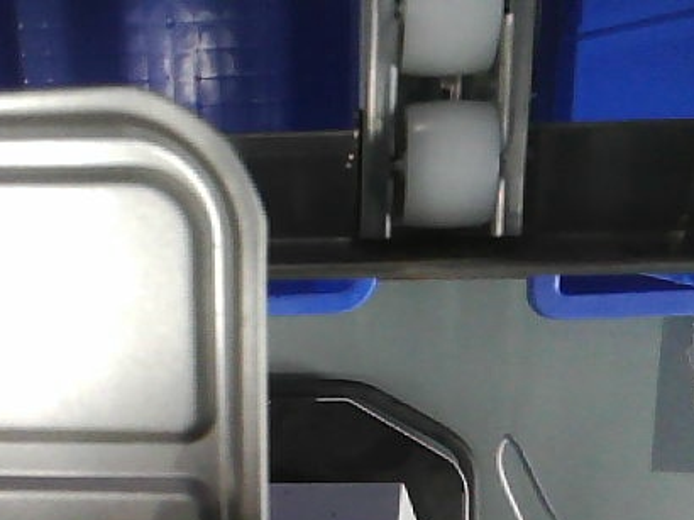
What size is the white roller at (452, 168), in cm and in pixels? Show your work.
Actual span ≈ 2.9 cm
Opposite edges: (451, 225), (455, 101)
Span in the image = √((455 − 451)² + (225 − 101)²) = 124 px
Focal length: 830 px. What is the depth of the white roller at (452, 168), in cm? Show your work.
Distance = focal length × actual span ÷ span in the image = 830 × 2.9 ÷ 124 = 19.4 cm
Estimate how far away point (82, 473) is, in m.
0.13
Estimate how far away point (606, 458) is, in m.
0.96
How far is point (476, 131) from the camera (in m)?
0.20
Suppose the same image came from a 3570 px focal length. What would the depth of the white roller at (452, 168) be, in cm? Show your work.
Distance = focal length × actual span ÷ span in the image = 3570 × 2.9 ÷ 124 = 83.5 cm
